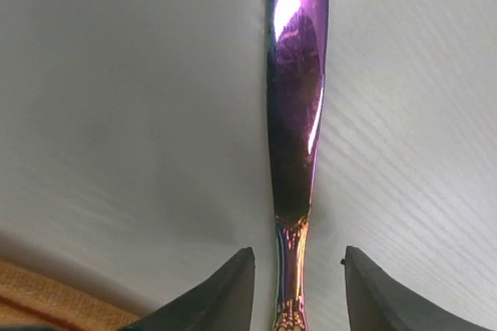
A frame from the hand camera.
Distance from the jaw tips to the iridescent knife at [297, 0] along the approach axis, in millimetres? 51
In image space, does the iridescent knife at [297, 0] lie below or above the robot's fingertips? above
